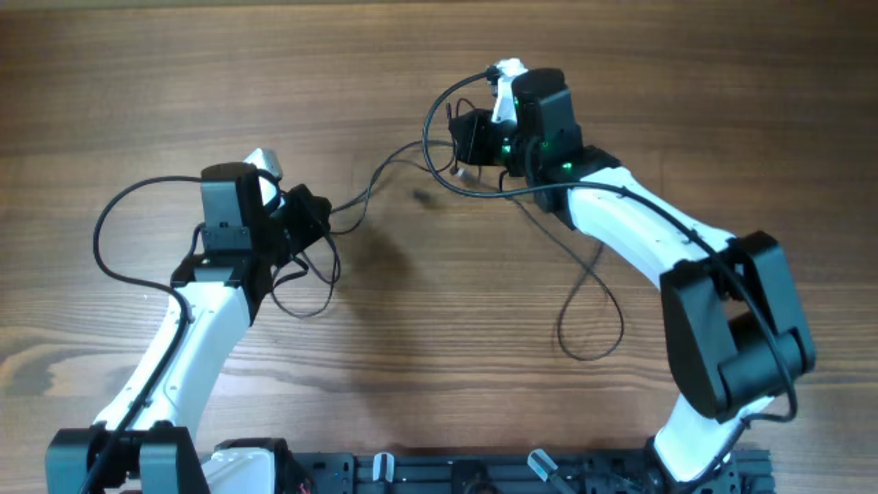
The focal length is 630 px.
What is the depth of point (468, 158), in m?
0.77
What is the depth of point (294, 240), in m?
0.74
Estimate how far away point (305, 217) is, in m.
0.75
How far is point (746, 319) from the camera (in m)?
0.50
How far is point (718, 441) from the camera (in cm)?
57.3
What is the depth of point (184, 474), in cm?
42.3
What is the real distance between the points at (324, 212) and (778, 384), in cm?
56.1
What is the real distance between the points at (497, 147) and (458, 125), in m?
0.11
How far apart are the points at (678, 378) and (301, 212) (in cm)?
45.6
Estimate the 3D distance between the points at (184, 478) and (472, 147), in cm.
49.1
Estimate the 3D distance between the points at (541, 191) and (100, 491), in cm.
47.4
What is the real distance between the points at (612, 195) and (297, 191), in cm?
36.4
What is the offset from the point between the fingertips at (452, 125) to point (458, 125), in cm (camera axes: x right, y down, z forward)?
0.9, 0.2, -0.9
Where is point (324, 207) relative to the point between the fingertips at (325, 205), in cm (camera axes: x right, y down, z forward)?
0.1, 0.5, -1.7
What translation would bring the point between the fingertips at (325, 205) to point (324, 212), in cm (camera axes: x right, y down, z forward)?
0.2, 1.1, -2.4
